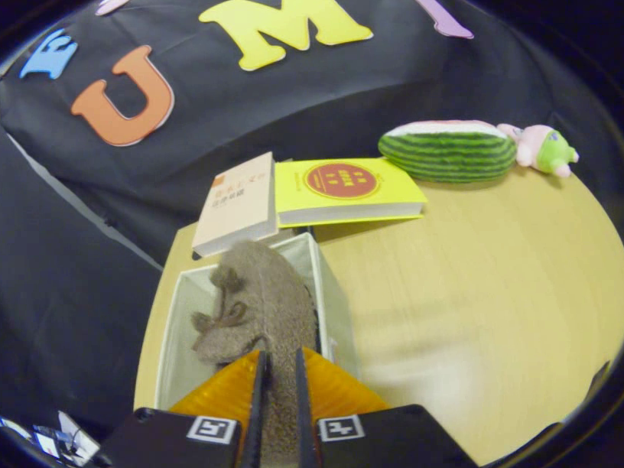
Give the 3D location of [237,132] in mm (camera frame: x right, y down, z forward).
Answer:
(-186, -314, 597)

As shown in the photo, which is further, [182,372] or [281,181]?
[281,181]

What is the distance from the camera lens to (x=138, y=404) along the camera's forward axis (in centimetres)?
32.1

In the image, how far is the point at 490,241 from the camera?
35.4 cm

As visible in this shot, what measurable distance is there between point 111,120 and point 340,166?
26.60 inches

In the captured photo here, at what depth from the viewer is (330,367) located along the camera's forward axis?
112 millimetres

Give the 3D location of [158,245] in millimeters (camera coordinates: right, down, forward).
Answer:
(-598, 41, 853)

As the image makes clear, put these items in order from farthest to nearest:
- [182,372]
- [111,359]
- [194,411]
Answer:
[111,359], [182,372], [194,411]

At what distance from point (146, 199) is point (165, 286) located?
36.4 cm

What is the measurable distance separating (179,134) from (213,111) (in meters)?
0.12

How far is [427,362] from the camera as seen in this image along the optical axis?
26.5 centimetres

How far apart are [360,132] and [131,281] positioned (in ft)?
3.16

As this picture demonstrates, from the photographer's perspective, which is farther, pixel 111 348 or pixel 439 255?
pixel 111 348

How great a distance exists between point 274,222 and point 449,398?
1.330 ft

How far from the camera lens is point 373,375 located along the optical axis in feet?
0.91

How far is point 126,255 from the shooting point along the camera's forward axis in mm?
750

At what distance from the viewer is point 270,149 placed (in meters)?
0.64

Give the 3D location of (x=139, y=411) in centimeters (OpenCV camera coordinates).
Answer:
(-5.8, 7.0, 4.9)

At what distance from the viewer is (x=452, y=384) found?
228 mm

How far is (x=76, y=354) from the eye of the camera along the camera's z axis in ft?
1.50

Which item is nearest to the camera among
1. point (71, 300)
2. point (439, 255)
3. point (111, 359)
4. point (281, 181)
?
point (439, 255)

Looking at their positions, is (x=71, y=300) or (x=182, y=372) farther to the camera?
(x=71, y=300)

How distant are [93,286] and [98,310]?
103 millimetres
